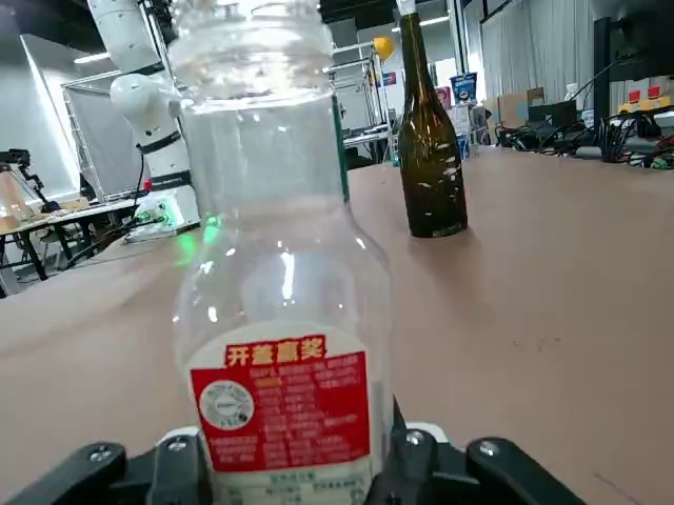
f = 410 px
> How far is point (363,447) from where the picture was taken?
around 97 mm
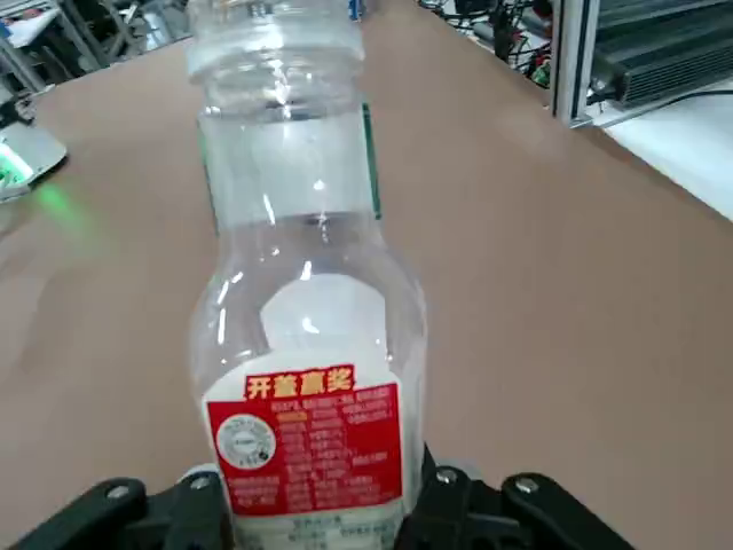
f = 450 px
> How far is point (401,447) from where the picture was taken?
around 96 mm
